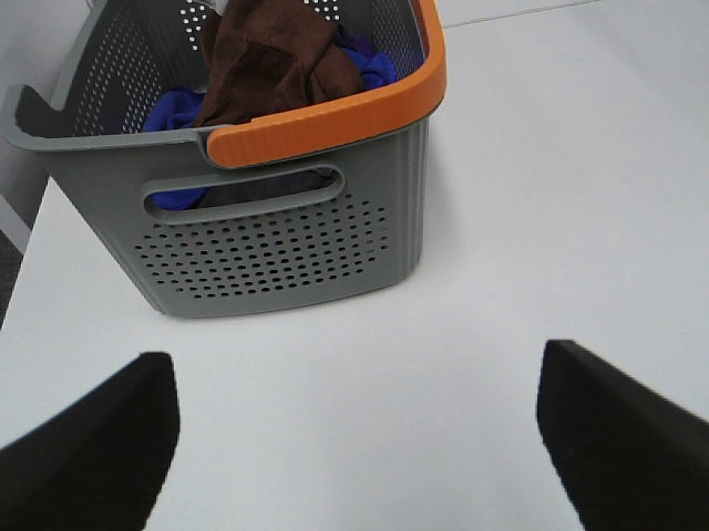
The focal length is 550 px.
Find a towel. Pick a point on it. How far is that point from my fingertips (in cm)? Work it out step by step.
Where the fingertips would meet: pixel (352, 384), depth ≈ 12.1 cm
Towel: pixel (271, 56), depth ≈ 48.3 cm
Ahead = object depth - fingertip depth = 48.3 - 12.1 = 36.2 cm
Right of the fingertips ≈ -7.1 cm
Down from the fingertips ≈ -19.4 cm
Distance = √(ahead² + right² + down²) = √(36.2² + (-7.1)² + (-19.4)²) = 41.7 cm
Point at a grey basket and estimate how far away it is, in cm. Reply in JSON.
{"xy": [278, 249], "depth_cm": 37.5}
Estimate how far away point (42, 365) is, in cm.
43.2
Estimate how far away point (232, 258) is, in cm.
37.7
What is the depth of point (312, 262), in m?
0.391
